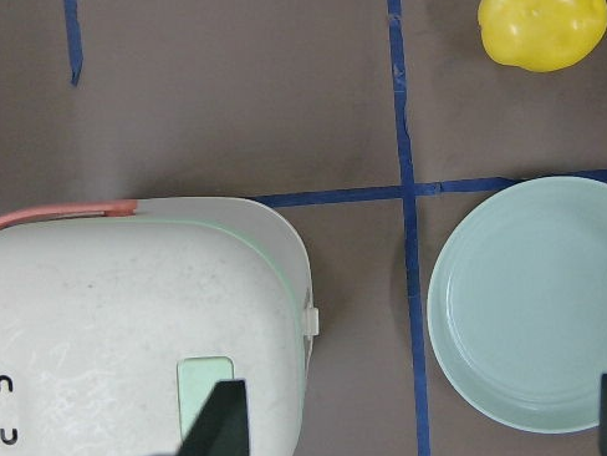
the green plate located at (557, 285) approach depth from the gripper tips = 29 cm.
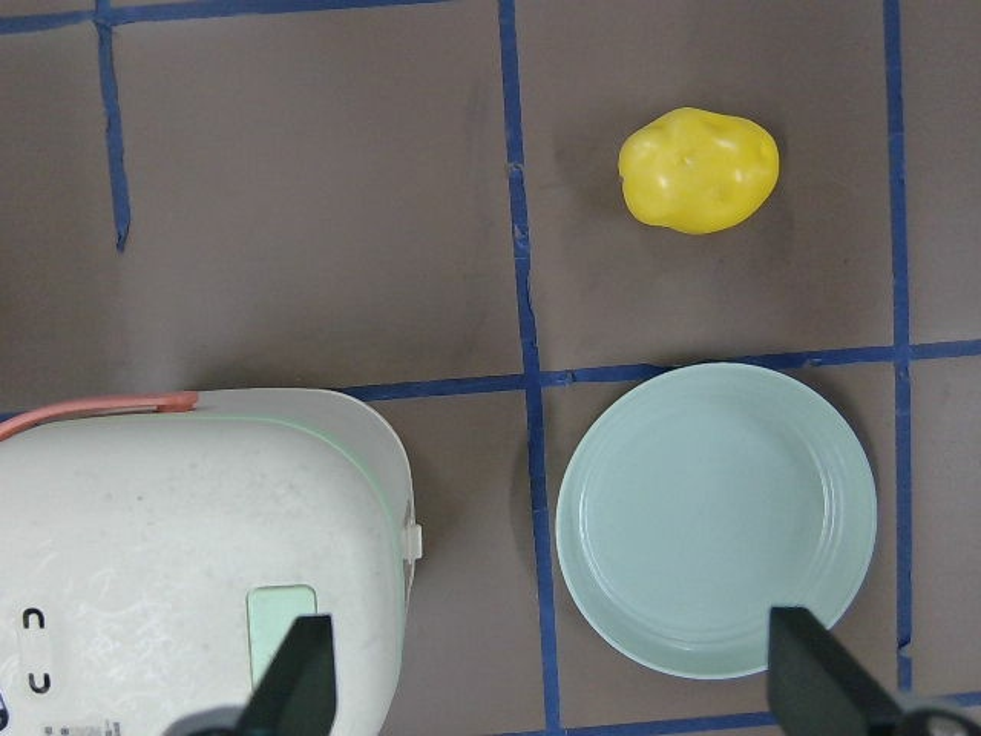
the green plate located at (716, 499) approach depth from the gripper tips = 29 cm.
